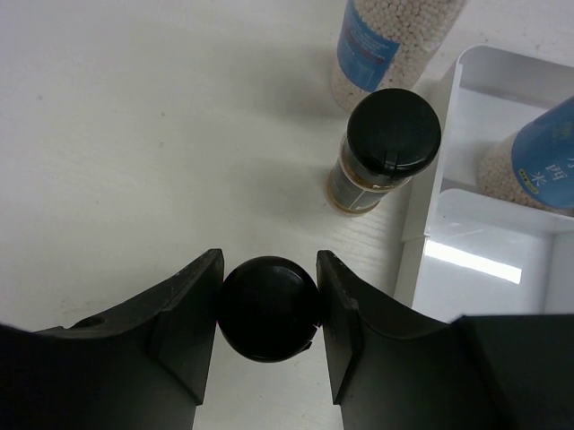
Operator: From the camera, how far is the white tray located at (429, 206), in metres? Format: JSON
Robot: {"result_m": 0.207}
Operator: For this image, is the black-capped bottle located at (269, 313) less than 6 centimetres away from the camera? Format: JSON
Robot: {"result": false}
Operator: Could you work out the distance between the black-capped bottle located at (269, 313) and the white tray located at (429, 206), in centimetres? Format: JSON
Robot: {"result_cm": 12.9}
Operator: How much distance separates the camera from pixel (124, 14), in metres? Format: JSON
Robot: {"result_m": 0.279}
